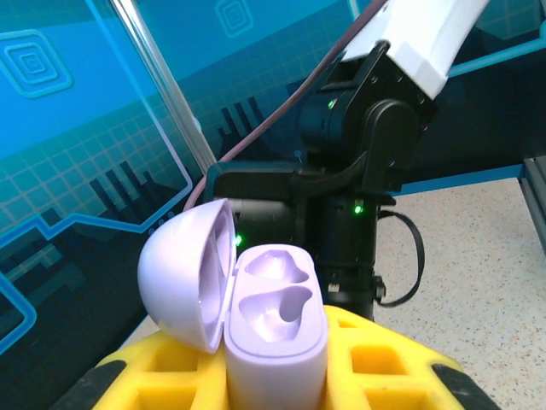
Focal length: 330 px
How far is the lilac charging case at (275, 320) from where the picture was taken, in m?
About 0.069m.
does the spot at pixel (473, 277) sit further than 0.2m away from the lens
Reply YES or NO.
YES
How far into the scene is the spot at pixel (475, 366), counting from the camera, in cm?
35.2cm, roughly.
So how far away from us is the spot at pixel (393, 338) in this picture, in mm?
Looks like 68mm.
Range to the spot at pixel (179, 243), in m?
Roughly 0.062m.
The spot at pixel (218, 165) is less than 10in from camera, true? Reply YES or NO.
YES
